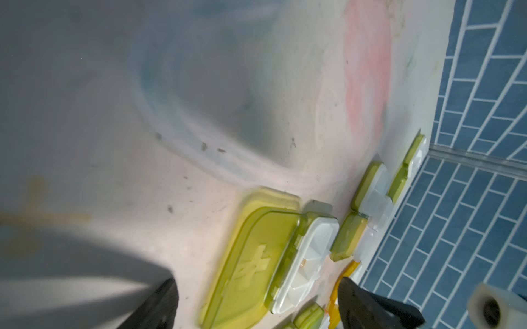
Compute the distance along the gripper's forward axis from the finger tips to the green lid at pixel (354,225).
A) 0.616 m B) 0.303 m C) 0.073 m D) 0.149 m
D) 0.149 m

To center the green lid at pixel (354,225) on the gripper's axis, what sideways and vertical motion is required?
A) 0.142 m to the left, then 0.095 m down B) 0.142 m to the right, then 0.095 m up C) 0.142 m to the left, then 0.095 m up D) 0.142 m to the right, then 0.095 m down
D) 0.142 m to the right, then 0.095 m down

